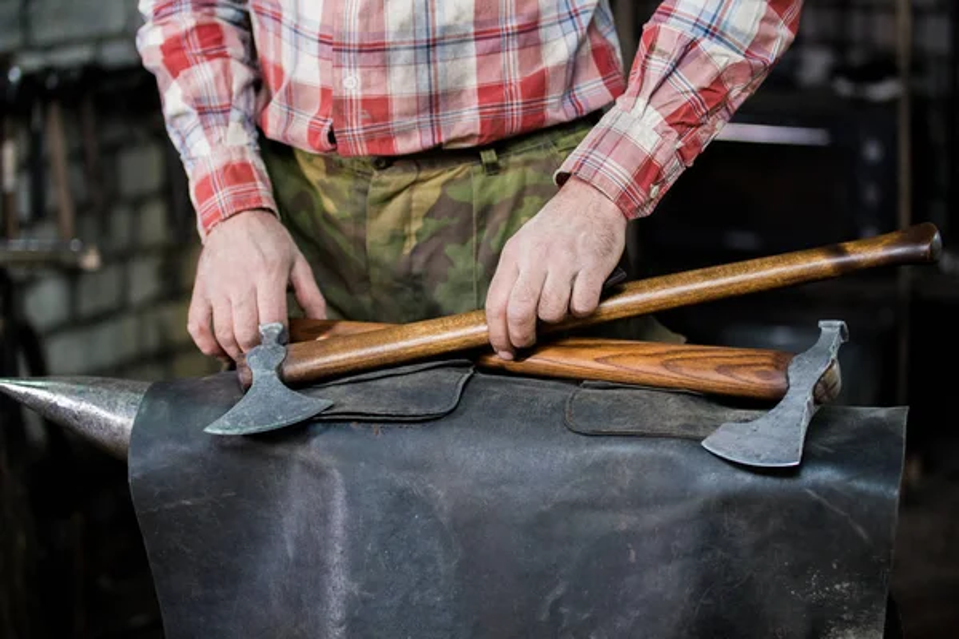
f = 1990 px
Give me the direct distance from the metal axe bit near <787, 414> to the camouflage pants near <414, 221>. Use m.
=> around 0.46 m
Give me the direct distance from the axe near <475, 331> to the point at <566, 270>. Use m.
=> around 0.09 m
Give me the direct distance from the point at <168, 529> to the point at <587, 219>. Use m.
=> around 0.42 m
The axe near <475, 331>: less than 3 m from camera?
=> yes
Which one is more in the foreground, the camouflage pants or the metal axe bit near <787, 414>?
=> the metal axe bit
Compute the depth of the point at <587, 219> in camera coordinates. Use m.
=> around 1.63 m
What's the depth to the point at <566, 270>? Use m.
=> around 1.59 m
